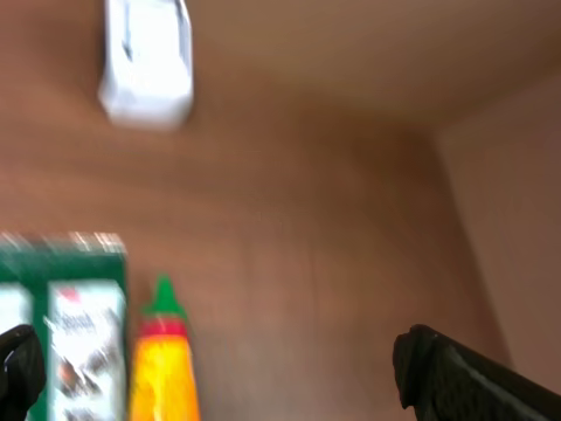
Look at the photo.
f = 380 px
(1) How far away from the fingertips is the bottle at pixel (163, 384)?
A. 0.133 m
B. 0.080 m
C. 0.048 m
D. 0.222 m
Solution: D
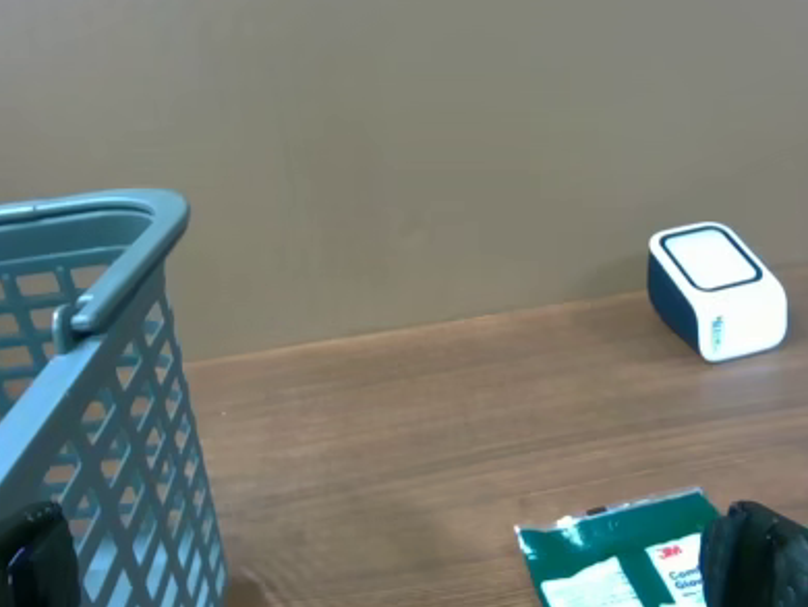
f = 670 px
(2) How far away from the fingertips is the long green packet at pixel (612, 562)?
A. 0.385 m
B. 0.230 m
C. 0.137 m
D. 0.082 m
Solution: A
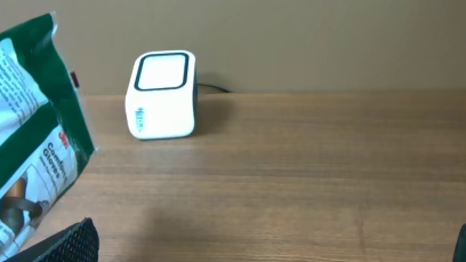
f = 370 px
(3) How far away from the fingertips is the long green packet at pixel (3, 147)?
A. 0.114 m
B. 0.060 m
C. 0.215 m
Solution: C
